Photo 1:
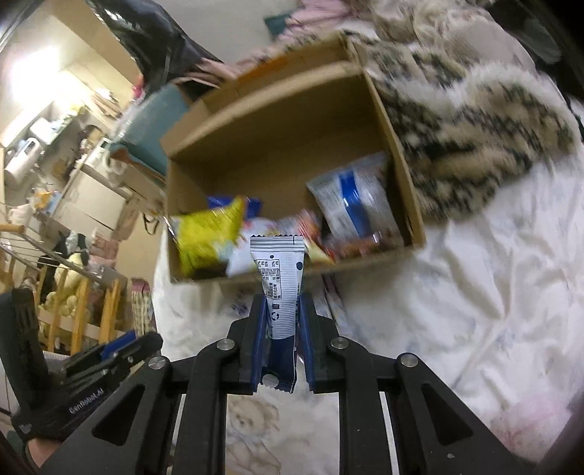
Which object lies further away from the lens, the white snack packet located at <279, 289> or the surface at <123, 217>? the surface at <123, 217>
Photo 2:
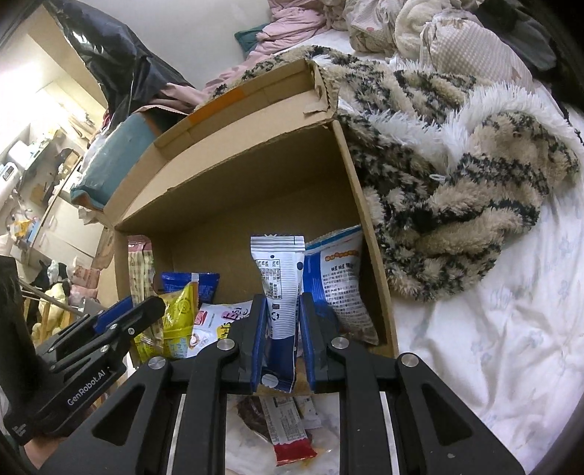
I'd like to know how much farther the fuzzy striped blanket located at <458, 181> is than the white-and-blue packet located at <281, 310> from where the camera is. 33 mm
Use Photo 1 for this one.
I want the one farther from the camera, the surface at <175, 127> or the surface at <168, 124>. the surface at <168, 124>
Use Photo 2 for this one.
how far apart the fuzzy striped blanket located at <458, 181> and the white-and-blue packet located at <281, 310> 167 mm
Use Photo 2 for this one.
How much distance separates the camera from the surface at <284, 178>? 223 mm
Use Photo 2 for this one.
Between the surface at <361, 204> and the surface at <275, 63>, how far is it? 329 mm
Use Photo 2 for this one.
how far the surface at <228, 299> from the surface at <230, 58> 1545 mm
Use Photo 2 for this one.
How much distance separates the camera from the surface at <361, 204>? 135 mm
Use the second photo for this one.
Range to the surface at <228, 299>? 267 mm
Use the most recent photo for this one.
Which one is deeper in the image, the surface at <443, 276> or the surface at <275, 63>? the surface at <275, 63>
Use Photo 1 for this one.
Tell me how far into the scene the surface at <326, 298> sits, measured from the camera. 237 mm
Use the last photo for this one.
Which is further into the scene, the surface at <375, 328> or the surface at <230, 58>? the surface at <230, 58>
